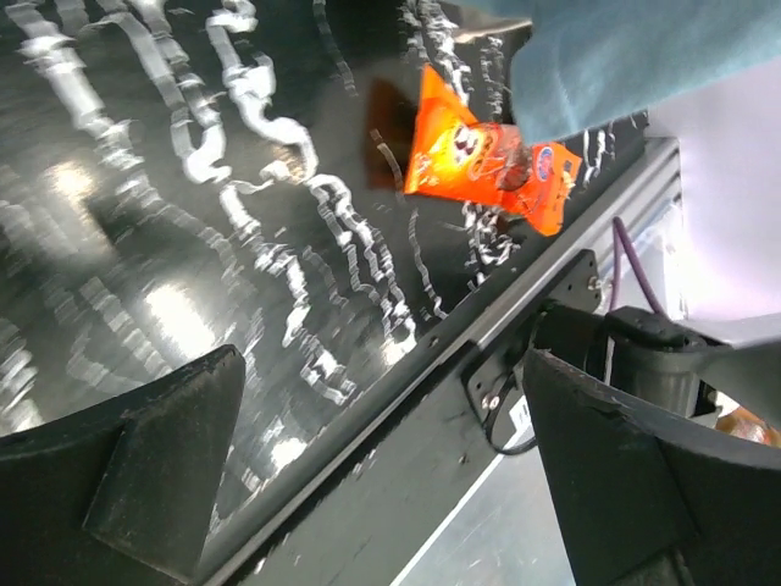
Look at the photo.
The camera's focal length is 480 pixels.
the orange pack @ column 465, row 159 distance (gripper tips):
19.4 cm.
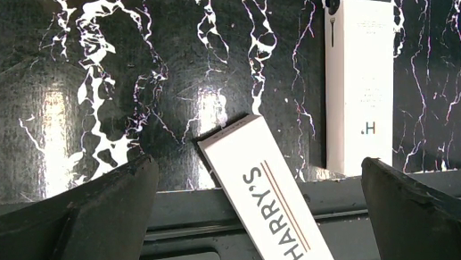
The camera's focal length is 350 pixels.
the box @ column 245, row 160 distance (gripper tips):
14.1 cm.
